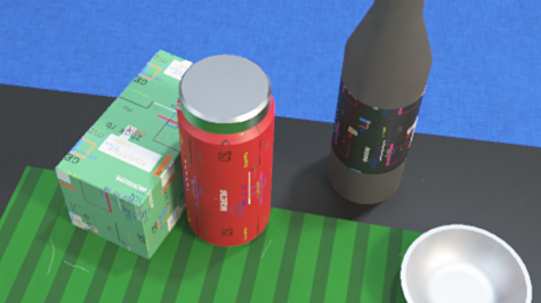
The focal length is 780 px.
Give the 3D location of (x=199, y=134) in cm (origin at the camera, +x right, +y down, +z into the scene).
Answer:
(-4.3, -1.0, 48.5)

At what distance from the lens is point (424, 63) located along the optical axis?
0.504 meters

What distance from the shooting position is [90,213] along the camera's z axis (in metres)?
0.566

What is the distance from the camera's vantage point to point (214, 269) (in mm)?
574

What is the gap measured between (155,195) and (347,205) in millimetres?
156

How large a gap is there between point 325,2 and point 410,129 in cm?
156.9

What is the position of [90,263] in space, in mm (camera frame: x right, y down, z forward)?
(-128, 81, 575)

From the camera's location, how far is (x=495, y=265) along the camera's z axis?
0.567m

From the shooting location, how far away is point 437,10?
6.794ft

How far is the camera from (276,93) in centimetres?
187.0

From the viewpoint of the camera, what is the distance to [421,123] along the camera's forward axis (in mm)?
1826

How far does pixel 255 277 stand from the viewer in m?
0.570

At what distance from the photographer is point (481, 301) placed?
55.7 centimetres

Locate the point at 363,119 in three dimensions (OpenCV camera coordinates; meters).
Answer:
(0.064, -0.022, 0.535)
